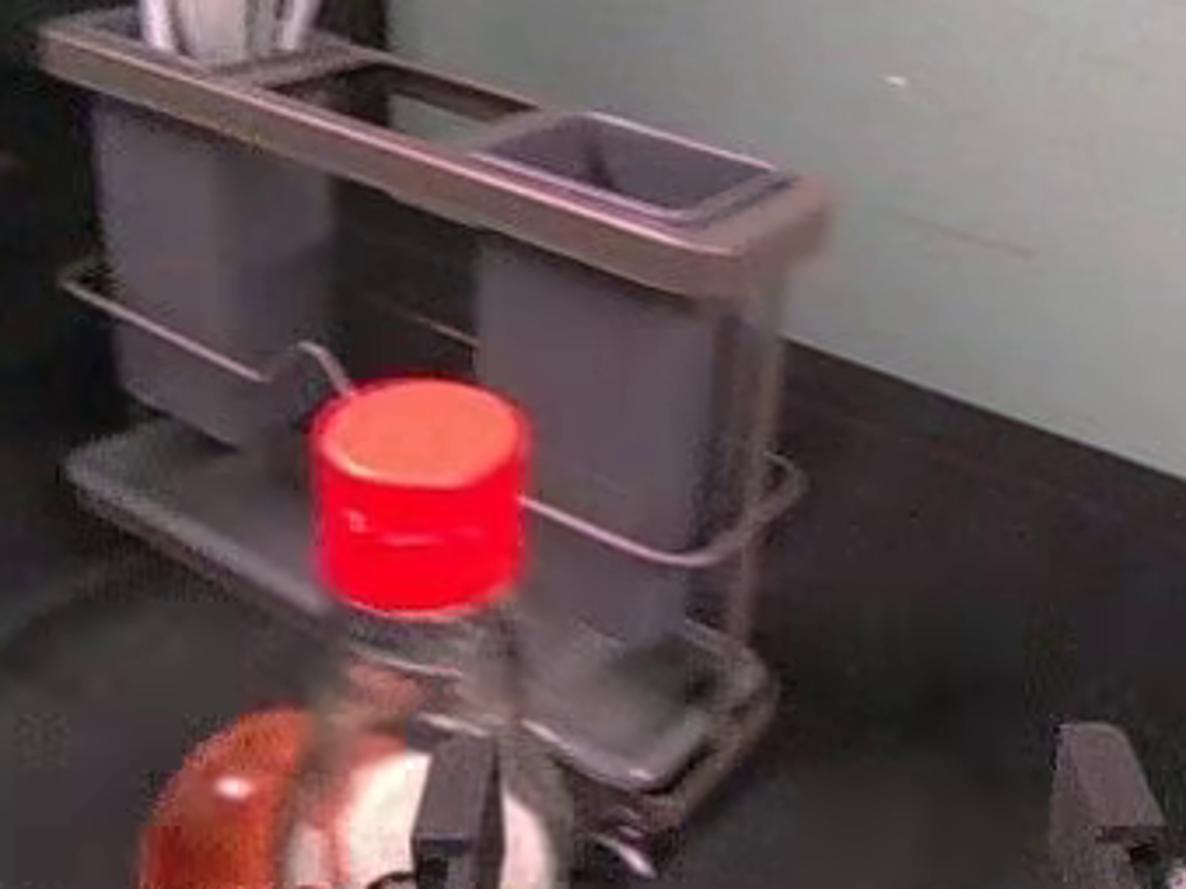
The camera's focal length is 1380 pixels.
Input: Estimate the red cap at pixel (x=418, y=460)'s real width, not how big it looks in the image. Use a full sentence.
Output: Measured across, the red cap at pixel (x=418, y=460) comes to 27 millimetres.
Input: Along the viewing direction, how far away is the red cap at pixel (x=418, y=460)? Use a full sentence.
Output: Relative to the camera, the red cap at pixel (x=418, y=460) sits at a depth of 187 millimetres.
